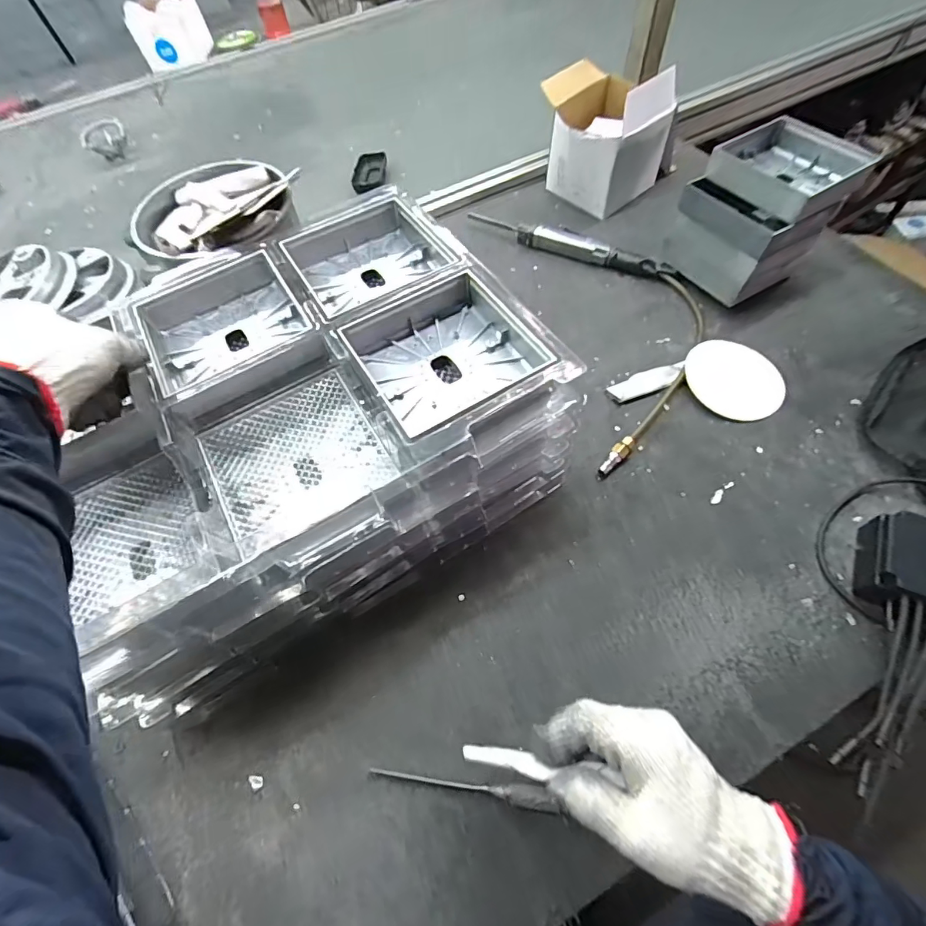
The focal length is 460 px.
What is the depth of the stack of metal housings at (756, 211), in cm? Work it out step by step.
Edge pixels: (821, 130), (696, 286)
Real span ~ 26.9 cm
Apparent span = sqrt((821 - 696)**2 + (286 - 130)**2) = 200 px
Depth = focal length * real span / apparent span = 460 * 26.9 / 200 = 61.9 cm
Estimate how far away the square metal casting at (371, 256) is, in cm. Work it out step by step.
Edge pixels: (306, 293), (438, 226)
Real span ~ 15.2 cm
Apparent span = sqrt((438 - 306)**2 + (293 - 226)**2) = 148 px
Depth = focal length * real span / apparent span = 460 * 15.2 / 148 = 47.2 cm
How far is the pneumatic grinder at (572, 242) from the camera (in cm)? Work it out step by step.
Edge pixels: (467, 217), (678, 275)
Real span ~ 33.4 cm
Apparent span = sqrt((678 - 467)**2 + (275 - 217)**2) = 219 px
Depth = focal length * real span / apparent span = 460 * 33.4 / 219 = 70.2 cm
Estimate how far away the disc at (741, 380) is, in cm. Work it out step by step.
Edge pixels: (685, 380), (784, 381)
Real span ~ 12.2 cm
Apparent span = sqrt((784 - 685)**2 + (381 - 380)**2) = 99 px
Depth = focal length * real span / apparent span = 460 * 12.2 / 99 = 56.7 cm
